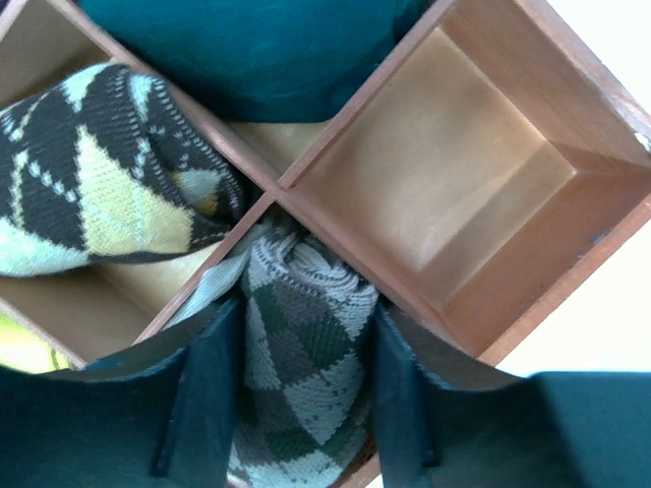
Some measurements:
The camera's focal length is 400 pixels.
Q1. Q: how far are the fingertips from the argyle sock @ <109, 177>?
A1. Approx. 77 mm.

